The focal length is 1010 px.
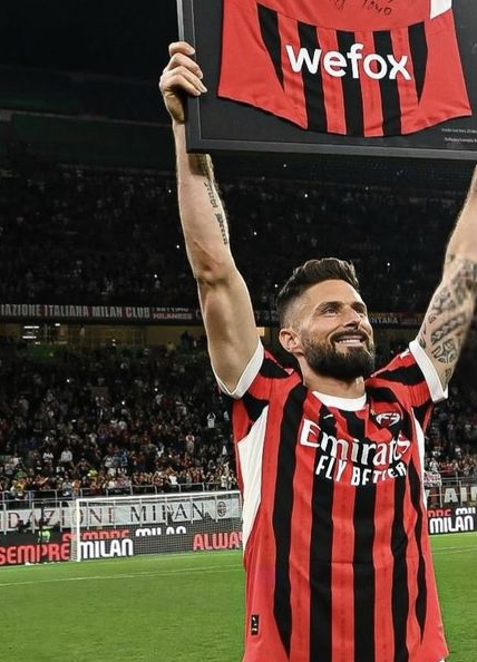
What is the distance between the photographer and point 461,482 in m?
27.0

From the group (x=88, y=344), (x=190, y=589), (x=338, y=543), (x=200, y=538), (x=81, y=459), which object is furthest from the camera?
(x=88, y=344)

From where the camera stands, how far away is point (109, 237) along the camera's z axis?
36.0 metres

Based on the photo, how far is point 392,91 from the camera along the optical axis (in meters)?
2.69

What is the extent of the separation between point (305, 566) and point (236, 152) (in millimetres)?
1101

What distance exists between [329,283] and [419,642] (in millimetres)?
1022

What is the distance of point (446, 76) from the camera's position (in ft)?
9.12

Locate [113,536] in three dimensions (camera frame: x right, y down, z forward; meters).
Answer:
(-2.63, 4.32, 21.86)

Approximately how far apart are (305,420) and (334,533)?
0.31m

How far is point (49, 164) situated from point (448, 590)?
26546 mm

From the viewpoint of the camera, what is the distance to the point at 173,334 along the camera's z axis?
37.0 metres

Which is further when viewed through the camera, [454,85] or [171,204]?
[171,204]

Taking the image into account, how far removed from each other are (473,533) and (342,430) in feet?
77.0

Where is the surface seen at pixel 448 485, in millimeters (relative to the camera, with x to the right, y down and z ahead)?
(5512, 4039, 26699)

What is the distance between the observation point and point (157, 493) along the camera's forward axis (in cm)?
2613

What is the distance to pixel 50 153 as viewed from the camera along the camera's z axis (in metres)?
37.8

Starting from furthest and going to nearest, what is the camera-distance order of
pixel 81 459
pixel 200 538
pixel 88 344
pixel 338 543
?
pixel 88 344 → pixel 81 459 → pixel 200 538 → pixel 338 543

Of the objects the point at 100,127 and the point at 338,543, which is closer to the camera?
the point at 338,543

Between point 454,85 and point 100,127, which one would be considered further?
point 100,127

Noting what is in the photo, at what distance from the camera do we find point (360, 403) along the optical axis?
2.94 meters

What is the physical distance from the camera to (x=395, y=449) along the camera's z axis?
9.47ft

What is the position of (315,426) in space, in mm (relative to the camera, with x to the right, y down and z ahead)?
(215, 263, 2828)

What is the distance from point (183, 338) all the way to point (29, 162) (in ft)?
27.5
